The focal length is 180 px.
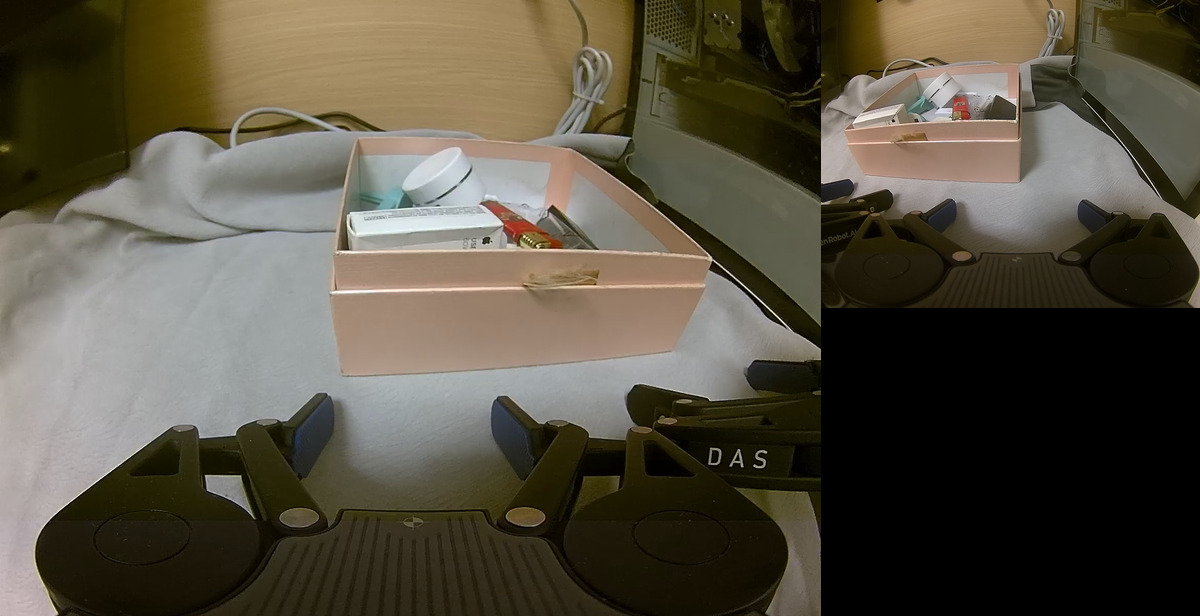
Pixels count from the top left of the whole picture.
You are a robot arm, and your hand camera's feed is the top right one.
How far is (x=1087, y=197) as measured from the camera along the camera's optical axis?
0.524 feet

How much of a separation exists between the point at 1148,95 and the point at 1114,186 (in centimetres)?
10.7

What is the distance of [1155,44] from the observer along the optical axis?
0.15m

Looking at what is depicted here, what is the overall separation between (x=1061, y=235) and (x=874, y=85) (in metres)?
0.43

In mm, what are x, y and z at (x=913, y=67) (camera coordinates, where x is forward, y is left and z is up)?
(408, 255, 227)

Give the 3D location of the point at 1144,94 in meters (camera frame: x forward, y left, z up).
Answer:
(0.160, -0.147, 0.067)

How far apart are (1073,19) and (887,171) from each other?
18.81 inches

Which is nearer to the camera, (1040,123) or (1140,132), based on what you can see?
(1140,132)

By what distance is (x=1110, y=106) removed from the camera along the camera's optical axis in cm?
23.6

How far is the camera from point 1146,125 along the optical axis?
0.16 meters

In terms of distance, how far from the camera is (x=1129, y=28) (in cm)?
20.3

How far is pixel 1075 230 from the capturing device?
0.448 ft

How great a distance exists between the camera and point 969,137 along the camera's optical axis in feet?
0.50

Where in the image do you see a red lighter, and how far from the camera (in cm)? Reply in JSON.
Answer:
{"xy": [961, 108], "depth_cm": 24.6}

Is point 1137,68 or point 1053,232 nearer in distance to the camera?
point 1053,232

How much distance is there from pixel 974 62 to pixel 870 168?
32.2cm

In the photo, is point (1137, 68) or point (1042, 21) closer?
point (1137, 68)

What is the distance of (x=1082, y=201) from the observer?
0.13m
